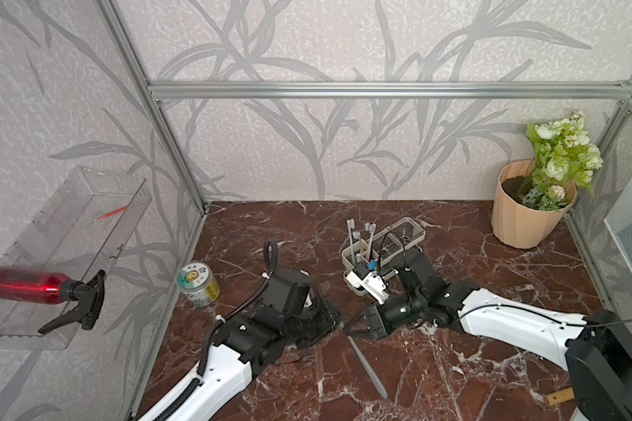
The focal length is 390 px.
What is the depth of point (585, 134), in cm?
94.1
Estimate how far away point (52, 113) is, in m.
0.700
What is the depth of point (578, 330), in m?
0.492
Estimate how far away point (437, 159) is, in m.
1.157
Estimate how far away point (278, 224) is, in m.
1.182
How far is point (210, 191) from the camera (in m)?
1.230
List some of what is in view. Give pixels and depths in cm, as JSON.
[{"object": "green white artificial flowers", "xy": [565, 158], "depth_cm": 93.3}, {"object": "red spray bottle", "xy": [39, 286], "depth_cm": 55.6}, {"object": "peach ribbed flower pot", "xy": [518, 224], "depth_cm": 102.9}]
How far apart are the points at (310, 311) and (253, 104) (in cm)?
60.8
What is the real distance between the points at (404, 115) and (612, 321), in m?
0.738
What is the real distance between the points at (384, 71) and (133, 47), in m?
0.573
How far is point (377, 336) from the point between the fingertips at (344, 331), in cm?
9.6
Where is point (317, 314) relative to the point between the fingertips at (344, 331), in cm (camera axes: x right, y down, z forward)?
-4.2, -5.1, -8.5
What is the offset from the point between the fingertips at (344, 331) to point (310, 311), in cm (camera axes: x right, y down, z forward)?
-5.4, -5.8, -9.3
